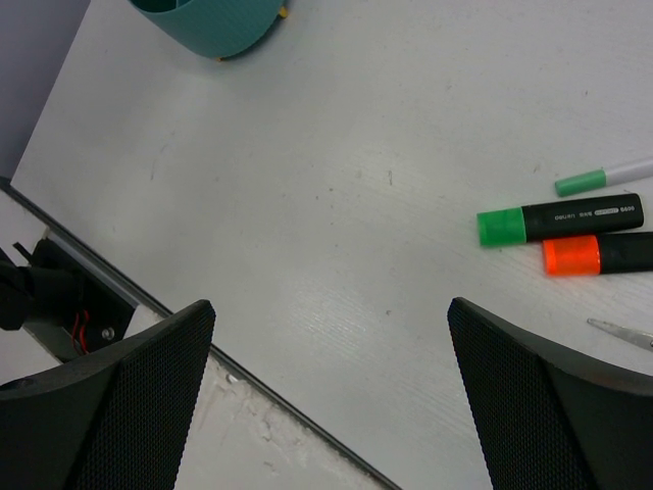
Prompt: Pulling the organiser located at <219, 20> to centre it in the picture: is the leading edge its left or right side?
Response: Right

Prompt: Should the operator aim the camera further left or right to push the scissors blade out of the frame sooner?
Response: Left

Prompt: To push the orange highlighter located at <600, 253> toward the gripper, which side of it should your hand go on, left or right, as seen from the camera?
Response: Right

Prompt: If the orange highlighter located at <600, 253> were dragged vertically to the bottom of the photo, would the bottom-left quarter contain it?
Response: No

